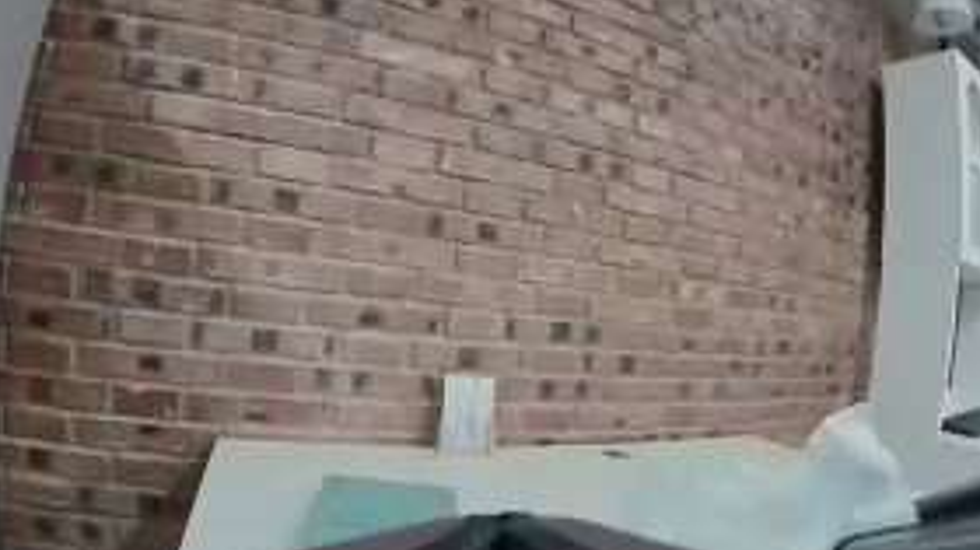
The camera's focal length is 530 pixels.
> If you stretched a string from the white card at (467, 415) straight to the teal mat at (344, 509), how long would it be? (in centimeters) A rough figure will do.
38 cm
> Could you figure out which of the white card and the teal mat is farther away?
the white card
